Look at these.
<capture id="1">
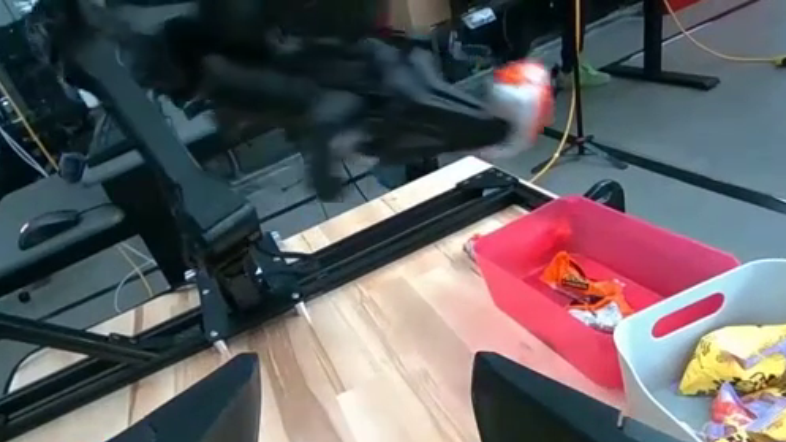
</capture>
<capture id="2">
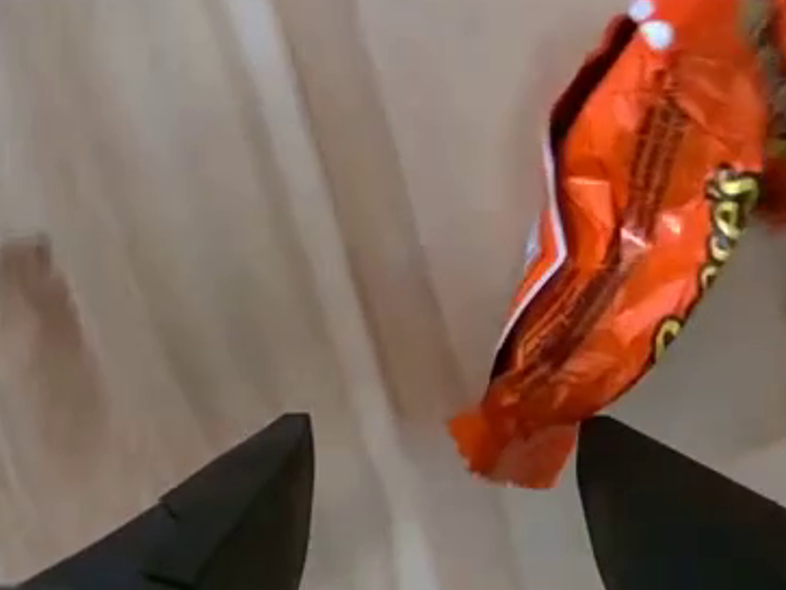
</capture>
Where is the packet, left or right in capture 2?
right

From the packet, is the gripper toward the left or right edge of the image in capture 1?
left

